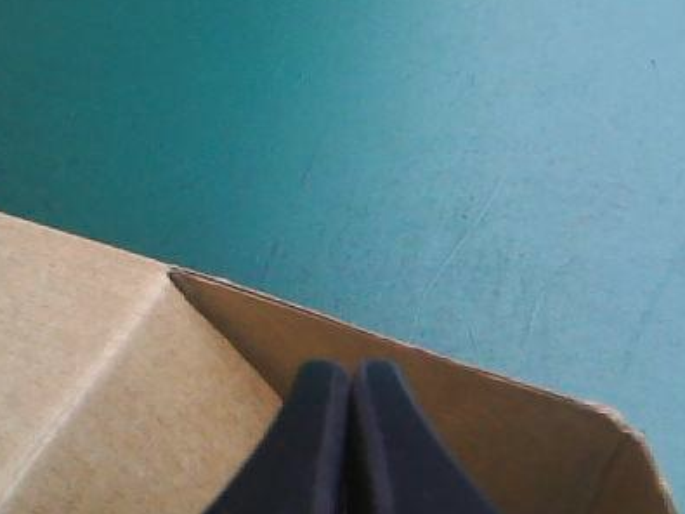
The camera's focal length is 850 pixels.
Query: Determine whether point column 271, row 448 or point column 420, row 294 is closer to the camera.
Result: Point column 271, row 448
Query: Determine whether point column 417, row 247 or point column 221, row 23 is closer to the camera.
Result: Point column 417, row 247
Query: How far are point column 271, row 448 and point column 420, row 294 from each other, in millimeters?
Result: Approximately 295 mm
